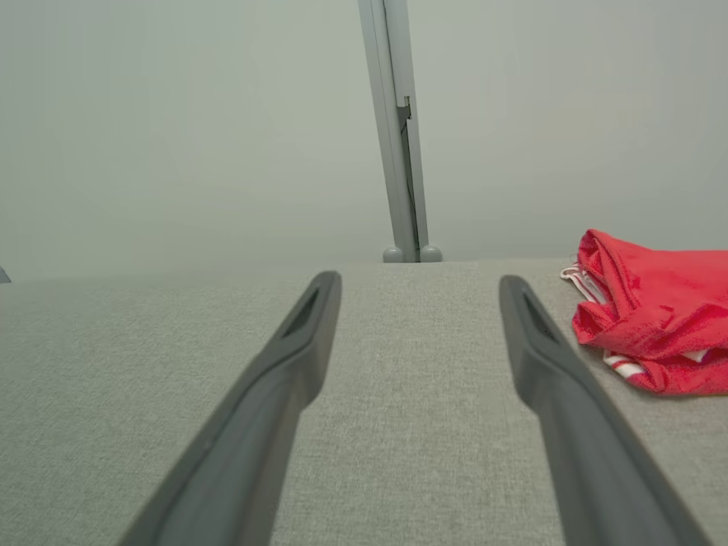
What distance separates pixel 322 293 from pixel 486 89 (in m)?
0.574

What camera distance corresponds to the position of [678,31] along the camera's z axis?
18.03 inches

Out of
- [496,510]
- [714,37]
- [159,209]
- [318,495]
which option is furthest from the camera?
[159,209]

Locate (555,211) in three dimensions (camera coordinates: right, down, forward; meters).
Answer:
(0.315, -0.103, 0.627)

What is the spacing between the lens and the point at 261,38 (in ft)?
2.029

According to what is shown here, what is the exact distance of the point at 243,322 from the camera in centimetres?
37.6

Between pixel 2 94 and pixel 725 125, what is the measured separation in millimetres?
1218

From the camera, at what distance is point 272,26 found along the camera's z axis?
0.606 meters

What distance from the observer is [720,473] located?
17.8 centimetres

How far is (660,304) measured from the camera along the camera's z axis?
0.781 ft

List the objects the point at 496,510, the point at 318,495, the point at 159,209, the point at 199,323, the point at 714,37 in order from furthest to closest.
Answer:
the point at 159,209, the point at 714,37, the point at 199,323, the point at 318,495, the point at 496,510

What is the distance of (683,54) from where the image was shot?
46.8 centimetres

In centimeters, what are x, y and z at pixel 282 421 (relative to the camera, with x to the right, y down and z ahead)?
(-1.4, 2.6, 7.3)

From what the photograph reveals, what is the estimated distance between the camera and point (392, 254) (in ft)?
2.434

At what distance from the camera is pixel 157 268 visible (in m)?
0.914

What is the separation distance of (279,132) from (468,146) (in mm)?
313

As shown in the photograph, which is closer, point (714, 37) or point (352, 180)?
point (714, 37)

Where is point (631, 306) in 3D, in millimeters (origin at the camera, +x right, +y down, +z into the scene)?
(182, 23, 252)

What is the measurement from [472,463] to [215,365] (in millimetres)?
208

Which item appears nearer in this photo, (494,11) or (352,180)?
(494,11)

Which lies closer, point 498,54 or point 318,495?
point 318,495

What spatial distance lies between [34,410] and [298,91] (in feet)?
1.713

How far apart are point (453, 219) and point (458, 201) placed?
35 mm
